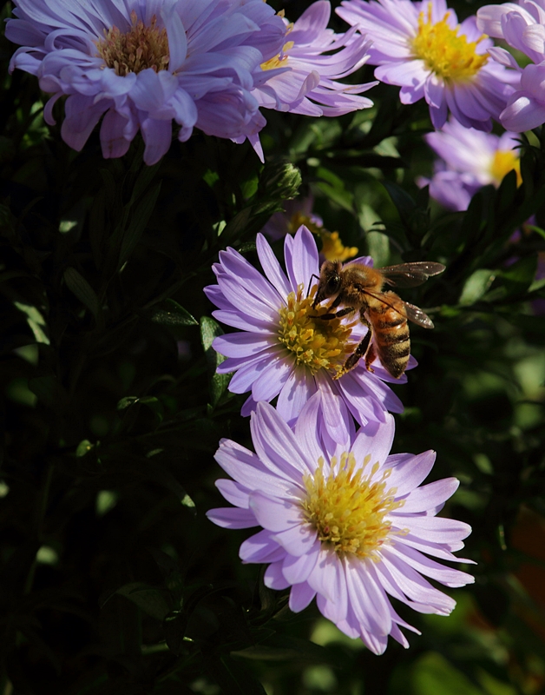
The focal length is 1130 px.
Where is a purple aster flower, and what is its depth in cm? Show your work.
Position in the image: (343, 521)
Opposite edges: (223, 440), (452, 605)
Size in the image = √((452 - 223)² + (605 - 440)²) = 282 px
Real size ≈ 2.9 cm
Depth = focal length · real size / size in the image = 1130 · 2.9 / 282 = 11.6 cm
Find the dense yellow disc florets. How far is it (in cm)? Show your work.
Position in the image: (350, 506)
Opposite edges: (321, 458), (376, 559)
Size in the image = √((376 - 321)² + (559 - 458)²) = 115 px
Real size ≈ 1.2 cm
Depth = focal length · real size / size in the image = 1130 · 1.2 / 115 = 11.8 cm
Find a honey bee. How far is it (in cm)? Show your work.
Position in the image: (377, 307)
Opposite edges: (351, 262), (406, 365)
Size in the image = √((406 - 351)² + (365 - 262)²) = 117 px
Real size ≈ 1.3 cm
Depth = focal length · real size / size in the image = 1130 · 1.3 / 117 = 12.6 cm
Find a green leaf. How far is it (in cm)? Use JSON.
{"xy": [213, 359], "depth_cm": 11.8}
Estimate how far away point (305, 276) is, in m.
0.128
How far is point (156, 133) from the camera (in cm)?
10.3
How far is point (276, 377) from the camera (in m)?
0.119
